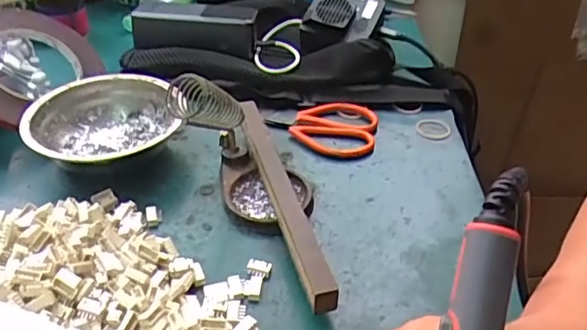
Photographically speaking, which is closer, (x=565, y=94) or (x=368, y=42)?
(x=368, y=42)

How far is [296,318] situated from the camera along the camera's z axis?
13.65 inches

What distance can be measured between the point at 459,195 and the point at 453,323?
10.23 inches

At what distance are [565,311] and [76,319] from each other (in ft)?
0.84

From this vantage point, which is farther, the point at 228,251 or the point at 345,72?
the point at 345,72

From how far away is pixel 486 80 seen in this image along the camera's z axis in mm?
751

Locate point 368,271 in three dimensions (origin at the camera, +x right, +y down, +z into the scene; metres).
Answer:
(0.051, 0.072, 0.377)

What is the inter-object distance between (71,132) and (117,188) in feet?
0.30

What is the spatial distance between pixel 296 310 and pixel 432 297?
0.09m

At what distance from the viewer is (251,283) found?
362 mm

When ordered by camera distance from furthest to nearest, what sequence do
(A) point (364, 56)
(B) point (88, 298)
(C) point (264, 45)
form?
(C) point (264, 45) → (A) point (364, 56) → (B) point (88, 298)

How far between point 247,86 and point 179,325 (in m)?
0.27

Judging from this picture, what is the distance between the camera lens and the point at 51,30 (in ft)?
1.72

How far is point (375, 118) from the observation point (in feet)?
1.64

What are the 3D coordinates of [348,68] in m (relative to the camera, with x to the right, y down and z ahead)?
(0.052, -0.092, 0.532)

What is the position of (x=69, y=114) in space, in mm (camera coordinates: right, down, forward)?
(-196, -44, 486)

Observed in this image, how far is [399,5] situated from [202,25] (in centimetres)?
23.3

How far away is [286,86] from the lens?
52.9 centimetres

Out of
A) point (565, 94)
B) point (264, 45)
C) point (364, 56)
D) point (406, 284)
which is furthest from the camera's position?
point (565, 94)

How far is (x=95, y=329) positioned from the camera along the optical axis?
0.32 metres

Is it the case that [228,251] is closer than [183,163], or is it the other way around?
[228,251]

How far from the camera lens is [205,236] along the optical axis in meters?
0.40

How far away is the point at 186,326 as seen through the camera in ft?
1.07
